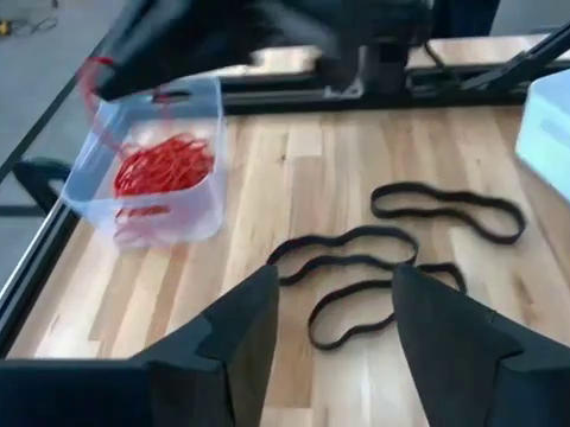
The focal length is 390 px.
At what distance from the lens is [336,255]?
1.212ft

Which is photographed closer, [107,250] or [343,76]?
[343,76]

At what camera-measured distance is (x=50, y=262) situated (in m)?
0.407

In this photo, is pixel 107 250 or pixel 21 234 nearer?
pixel 107 250

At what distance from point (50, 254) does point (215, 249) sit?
0.172m

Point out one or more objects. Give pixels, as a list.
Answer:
- clear basket (154, 178)

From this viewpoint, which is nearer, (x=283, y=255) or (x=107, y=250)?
(x=283, y=255)

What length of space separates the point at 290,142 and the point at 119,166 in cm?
21.6

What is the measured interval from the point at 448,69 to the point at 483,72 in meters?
0.047

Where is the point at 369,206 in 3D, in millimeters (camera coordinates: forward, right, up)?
(410, 92, 7)

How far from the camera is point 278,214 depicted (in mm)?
419

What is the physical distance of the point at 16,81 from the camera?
2.534m

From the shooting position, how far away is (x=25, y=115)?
7.362 feet

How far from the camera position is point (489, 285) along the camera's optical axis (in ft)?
1.096

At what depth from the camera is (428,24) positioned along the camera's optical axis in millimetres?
421

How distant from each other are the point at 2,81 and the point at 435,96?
2954 millimetres

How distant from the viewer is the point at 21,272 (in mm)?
387

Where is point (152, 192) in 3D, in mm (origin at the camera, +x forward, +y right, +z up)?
(427, -144, 23)
